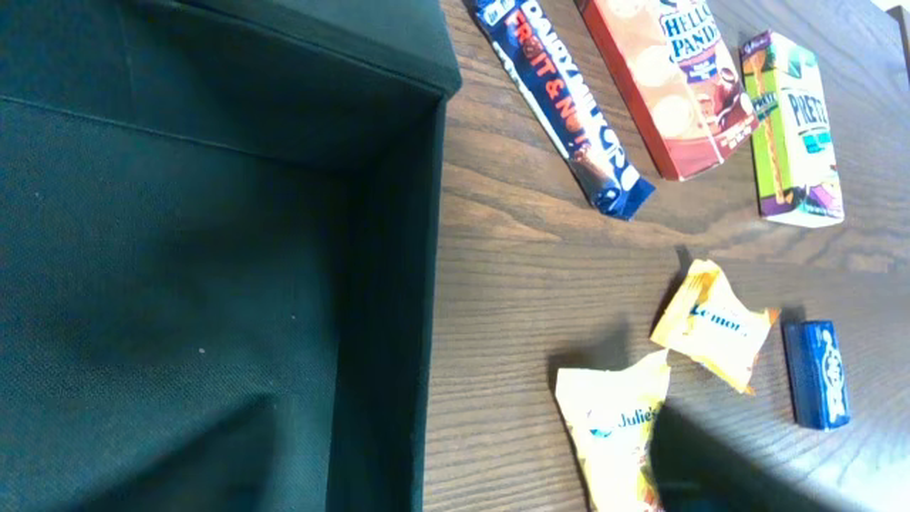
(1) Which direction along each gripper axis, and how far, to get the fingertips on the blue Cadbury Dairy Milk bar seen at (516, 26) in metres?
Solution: right: 0.029 m, then up: 0.074 m, then forward: 0.180 m
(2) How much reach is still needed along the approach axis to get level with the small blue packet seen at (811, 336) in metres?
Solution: 0.209 m
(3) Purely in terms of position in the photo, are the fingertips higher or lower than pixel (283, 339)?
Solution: lower
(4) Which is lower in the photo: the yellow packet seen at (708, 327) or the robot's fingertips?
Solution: the robot's fingertips
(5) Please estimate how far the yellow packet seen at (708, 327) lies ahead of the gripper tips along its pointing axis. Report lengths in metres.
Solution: 0.155 m
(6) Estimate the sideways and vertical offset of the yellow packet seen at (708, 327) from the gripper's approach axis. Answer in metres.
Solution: right: 0.148 m, then down: 0.085 m
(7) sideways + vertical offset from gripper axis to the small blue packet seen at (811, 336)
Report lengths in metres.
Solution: right: 0.263 m, then down: 0.131 m
